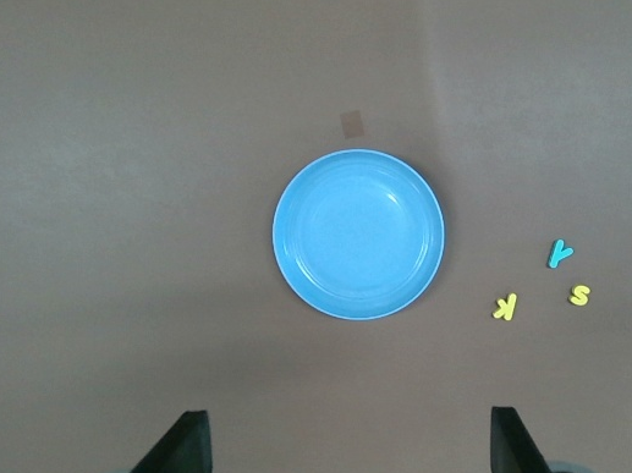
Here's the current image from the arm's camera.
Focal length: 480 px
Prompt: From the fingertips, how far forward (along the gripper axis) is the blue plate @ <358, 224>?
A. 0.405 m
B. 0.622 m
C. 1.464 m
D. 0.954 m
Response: A

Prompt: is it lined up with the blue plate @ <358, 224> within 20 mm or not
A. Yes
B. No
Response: B

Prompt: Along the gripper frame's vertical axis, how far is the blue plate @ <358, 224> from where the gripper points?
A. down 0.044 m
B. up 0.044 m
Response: B

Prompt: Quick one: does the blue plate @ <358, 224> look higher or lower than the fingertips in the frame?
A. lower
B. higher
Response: B

